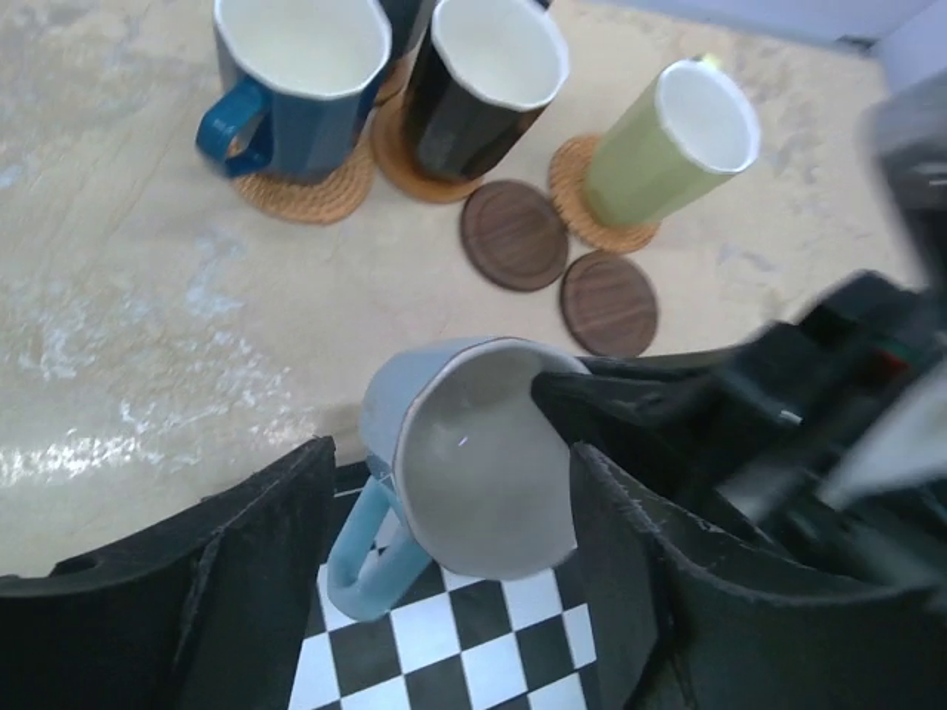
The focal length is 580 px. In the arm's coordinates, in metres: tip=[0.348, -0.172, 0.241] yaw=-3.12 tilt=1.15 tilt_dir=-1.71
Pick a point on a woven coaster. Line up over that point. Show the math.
Woven coaster: pixel (323, 203)
Where the gripper would land: (410, 468)
Gap right in the image ~ -0.023 m
Gap up in the image ~ 0.190 m
Image right, in the arm's axes = (cos(yaw), sin(yaw)) = (cos(-3.12), sin(-3.12)) = (-1.000, -0.022)
Image up, in the arm's axes = (-sin(yaw), cos(yaw)) = (0.022, -1.000)
Move = gap right * image right + gap up * image up = -0.023 * (-1.000, -0.022) + 0.190 * (0.022, -1.000) = (0.027, -0.189) m
Goal = tip + move = (0.348, -0.172) + (0.027, -0.189) = (0.375, -0.361) m
Length of the move = sqrt(0.027**2 + (-0.189)**2) = 0.191 m
Already lined up (within 0.02 m)? 0.191 >= 0.02, so no
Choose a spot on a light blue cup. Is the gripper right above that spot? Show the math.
Light blue cup: pixel (468, 462)
Where the gripper would land: (410, 468)
Gap right in the image ~ 0.039 m
Gap up in the image ~ 0.009 m
Image right, in the arm's axes = (cos(yaw), sin(yaw)) = (cos(-3.12), sin(-3.12)) = (-1.000, -0.022)
Image up, in the arm's axes = (-sin(yaw), cos(yaw)) = (0.022, -1.000)
Move = gap right * image right + gap up * image up = 0.039 * (-1.000, -0.022) + 0.009 * (0.022, -1.000) = (-0.039, -0.010) m
Goal = tip + move = (0.348, -0.172) + (-0.039, -0.010) = (0.309, -0.182) m
Length of the move = sqrt((-0.039)**2 + (-0.010)**2) = 0.040 m
Lined up (within 0.02 m)? 0.040 >= 0.02, so no
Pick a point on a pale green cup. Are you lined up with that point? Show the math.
Pale green cup: pixel (688, 133)
Where the gripper would land: (410, 468)
Gap right in the image ~ 0.201 m
Gap up in the image ~ 0.236 m
Image right, in the arm's axes = (cos(yaw), sin(yaw)) = (cos(-3.12), sin(-3.12)) = (-1.000, -0.022)
Image up, in the arm's axes = (-sin(yaw), cos(yaw)) = (0.022, -1.000)
Move = gap right * image right + gap up * image up = 0.201 * (-1.000, -0.022) + 0.236 * (0.022, -1.000) = (-0.196, -0.240) m
Goal = tip + move = (0.348, -0.172) + (-0.196, -0.240) = (0.152, -0.412) m
Length of the move = sqrt((-0.196)**2 + (-0.240)**2) = 0.310 m
Lined up (within 0.02 m)? 0.310 >= 0.02, so no
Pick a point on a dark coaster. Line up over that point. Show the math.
Dark coaster: pixel (514, 237)
Where the gripper would land: (410, 468)
Gap right in the image ~ 0.117 m
Gap up in the image ~ 0.192 m
Image right, in the arm's axes = (cos(yaw), sin(yaw)) = (cos(-3.12), sin(-3.12)) = (-1.000, -0.022)
Image up, in the arm's axes = (-sin(yaw), cos(yaw)) = (0.022, -1.000)
Move = gap right * image right + gap up * image up = 0.117 * (-1.000, -0.022) + 0.192 * (0.022, -1.000) = (-0.113, -0.195) m
Goal = tip + move = (0.348, -0.172) + (-0.113, -0.195) = (0.235, -0.367) m
Length of the move = sqrt((-0.113)**2 + (-0.195)**2) = 0.225 m
Already lined up (within 0.02 m)? 0.225 >= 0.02, so no
